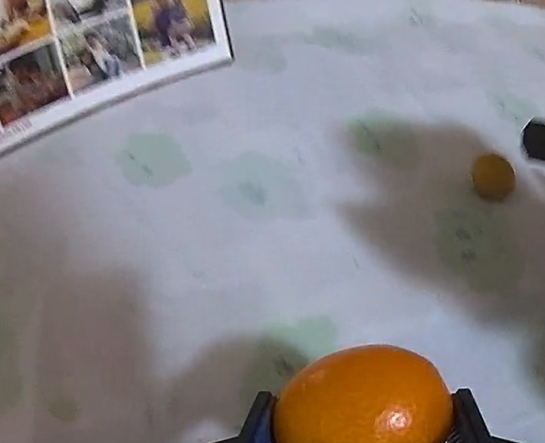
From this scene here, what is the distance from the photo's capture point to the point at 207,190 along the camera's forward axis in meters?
0.27

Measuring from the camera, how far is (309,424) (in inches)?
3.78

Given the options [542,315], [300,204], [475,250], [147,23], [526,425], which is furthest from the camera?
[147,23]

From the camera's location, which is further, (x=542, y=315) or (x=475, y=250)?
(x=475, y=250)

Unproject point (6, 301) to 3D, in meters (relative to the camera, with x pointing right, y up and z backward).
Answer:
(-0.144, -0.037, -0.222)

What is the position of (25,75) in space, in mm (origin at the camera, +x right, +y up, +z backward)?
(-201, 119, -329)

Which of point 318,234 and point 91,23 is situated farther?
point 91,23

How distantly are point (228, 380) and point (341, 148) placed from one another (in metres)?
0.17

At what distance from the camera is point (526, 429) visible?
0.15 meters

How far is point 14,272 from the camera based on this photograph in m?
0.24

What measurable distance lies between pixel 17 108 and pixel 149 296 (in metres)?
0.23

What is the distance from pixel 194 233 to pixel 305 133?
0.11 meters

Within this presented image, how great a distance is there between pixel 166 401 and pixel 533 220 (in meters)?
0.21

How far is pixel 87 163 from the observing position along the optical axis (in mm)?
309

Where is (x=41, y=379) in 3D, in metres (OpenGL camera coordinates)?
(-0.106, -0.065, -0.185)

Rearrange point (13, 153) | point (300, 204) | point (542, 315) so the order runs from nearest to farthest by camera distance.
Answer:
point (542, 315), point (300, 204), point (13, 153)

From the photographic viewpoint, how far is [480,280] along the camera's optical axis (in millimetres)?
205

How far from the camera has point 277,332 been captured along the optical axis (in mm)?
194

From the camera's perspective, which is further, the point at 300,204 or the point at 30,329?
the point at 300,204

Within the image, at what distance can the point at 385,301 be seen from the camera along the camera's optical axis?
7.93 inches

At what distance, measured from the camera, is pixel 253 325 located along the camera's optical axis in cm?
19.8

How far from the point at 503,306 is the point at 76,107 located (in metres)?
0.34

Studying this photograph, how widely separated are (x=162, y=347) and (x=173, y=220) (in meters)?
0.08
